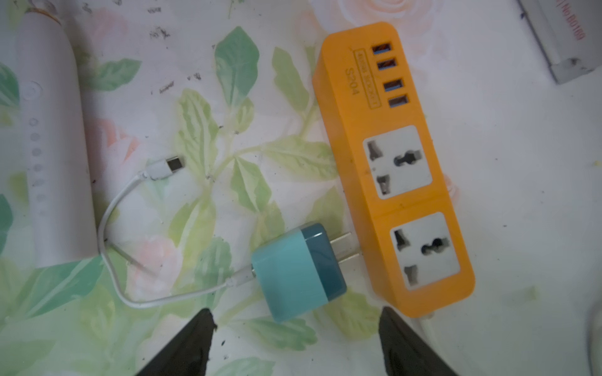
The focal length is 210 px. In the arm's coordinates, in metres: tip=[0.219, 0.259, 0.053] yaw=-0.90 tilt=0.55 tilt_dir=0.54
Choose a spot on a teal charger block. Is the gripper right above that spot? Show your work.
Teal charger block: at (295, 264)
Spot straight below the gripper: (294, 299)
Offset right in the picture ~ 0.000 m
Offset up in the picture ~ 0.018 m
Picture right, in the arm's axes = (cos(yaw), sin(yaw)) = (cos(-0.90), sin(-0.90)) = (0.622, -0.783)
Picture up, in the arm's axes = (-sin(yaw), cos(yaw)) = (0.783, 0.622)
Move = offset right * picture right + offset up * picture up = 0.000 * (0.622, -0.783) + 0.018 * (0.783, 0.622) = (0.014, 0.011) m
Goal = tip + move = (0.219, 0.259) + (0.014, 0.011) = (0.233, 0.270) m
Length of the move = sqrt(0.014**2 + 0.011**2) = 0.018 m
Lined up (within 0.02 m)? 0.018 < 0.02, so yes
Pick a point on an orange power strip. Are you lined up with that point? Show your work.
Orange power strip: at (419, 267)
Spot straight below the gripper: (294, 299)
Offset right in the picture ~ 0.066 m
Offset up in the picture ~ 0.016 m
Picture right, in the arm's axes = (cos(yaw), sin(yaw)) = (cos(-0.90), sin(-0.90)) = (0.622, -0.783)
Picture up, in the arm's axes = (-sin(yaw), cos(yaw)) = (0.783, 0.622)
Move = offset right * picture right + offset up * picture up = 0.066 * (0.622, -0.783) + 0.016 * (0.783, 0.622) = (0.054, -0.042) m
Goal = tip + move = (0.219, 0.259) + (0.054, -0.042) = (0.273, 0.217) m
Length of the move = sqrt(0.054**2 + (-0.042)**2) = 0.068 m
Lined up (within 0.02 m)? 0.068 >= 0.02, so no
